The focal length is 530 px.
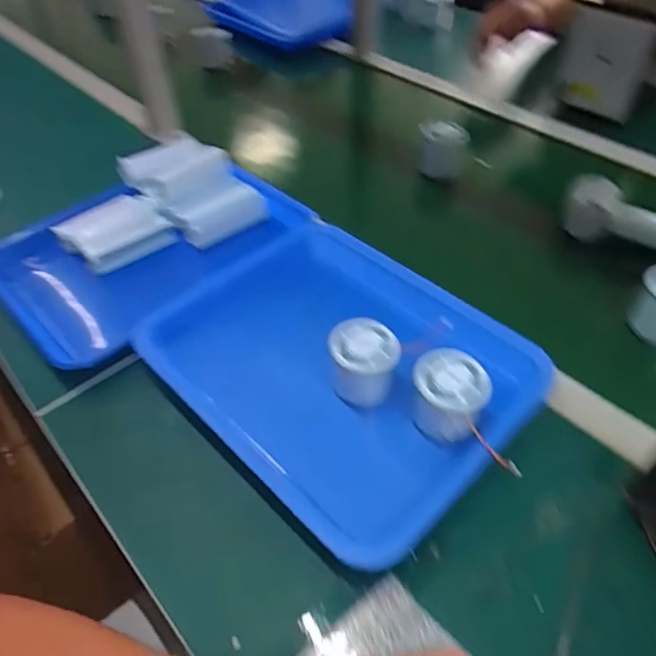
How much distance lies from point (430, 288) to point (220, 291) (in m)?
0.22

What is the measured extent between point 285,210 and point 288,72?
618mm

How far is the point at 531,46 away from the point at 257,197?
0.66 m

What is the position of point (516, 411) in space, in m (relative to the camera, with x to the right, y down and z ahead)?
(0.159, 0.070, 0.437)

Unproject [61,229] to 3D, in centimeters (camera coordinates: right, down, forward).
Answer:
(-31.9, -11.8, 63.9)

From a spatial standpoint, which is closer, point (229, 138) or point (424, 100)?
point (424, 100)

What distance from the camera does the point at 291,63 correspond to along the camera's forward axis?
1.12 meters

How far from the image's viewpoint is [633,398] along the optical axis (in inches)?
28.95

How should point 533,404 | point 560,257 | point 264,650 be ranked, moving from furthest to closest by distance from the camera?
point 560,257 > point 533,404 > point 264,650

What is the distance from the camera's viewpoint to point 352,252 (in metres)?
0.57

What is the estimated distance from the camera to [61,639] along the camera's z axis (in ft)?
1.07

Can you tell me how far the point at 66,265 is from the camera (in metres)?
0.65

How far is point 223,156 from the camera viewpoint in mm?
726

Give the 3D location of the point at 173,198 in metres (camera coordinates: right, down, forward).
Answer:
(-0.198, -0.166, 0.683)

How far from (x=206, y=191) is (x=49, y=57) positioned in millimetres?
727

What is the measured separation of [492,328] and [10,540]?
63.9cm

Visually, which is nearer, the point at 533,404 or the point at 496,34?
the point at 533,404

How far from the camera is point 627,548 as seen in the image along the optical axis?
15.51 inches

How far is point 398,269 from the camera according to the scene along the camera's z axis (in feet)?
1.82

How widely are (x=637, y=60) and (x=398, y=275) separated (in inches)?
22.22

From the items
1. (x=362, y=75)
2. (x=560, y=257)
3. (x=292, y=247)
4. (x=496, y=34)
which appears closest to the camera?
(x=292, y=247)

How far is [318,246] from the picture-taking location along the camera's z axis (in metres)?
0.58

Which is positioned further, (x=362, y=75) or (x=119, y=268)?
(x=362, y=75)
